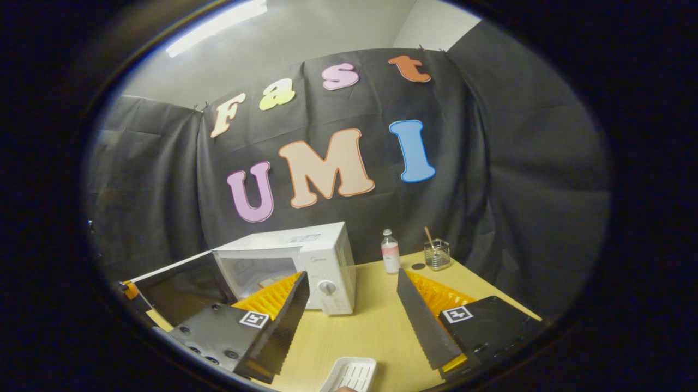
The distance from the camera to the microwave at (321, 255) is 37cm.
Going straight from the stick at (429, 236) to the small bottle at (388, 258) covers 19cm.
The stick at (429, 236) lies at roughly 63cm from the camera.
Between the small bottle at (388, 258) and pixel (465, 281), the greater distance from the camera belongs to the small bottle at (388, 258).
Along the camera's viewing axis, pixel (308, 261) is 37cm out.
